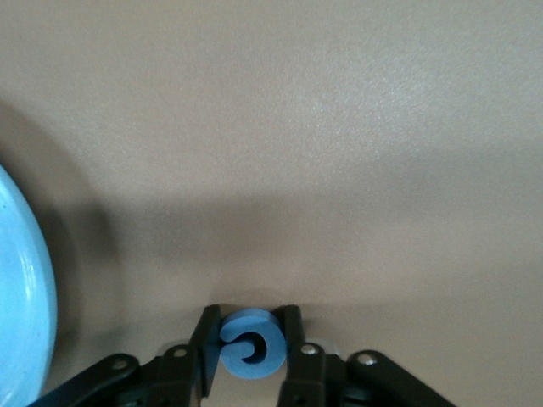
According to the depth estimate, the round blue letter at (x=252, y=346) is 0.150 m from the camera.
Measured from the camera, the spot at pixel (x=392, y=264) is 0.152 m away.
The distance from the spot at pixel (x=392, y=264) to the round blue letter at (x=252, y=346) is 0.075 m.
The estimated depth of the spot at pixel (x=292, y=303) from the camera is 0.155 m.
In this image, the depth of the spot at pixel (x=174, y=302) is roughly 0.155 m.
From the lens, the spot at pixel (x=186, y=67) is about 0.143 m away.
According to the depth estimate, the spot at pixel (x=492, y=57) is 0.141 m from the camera.
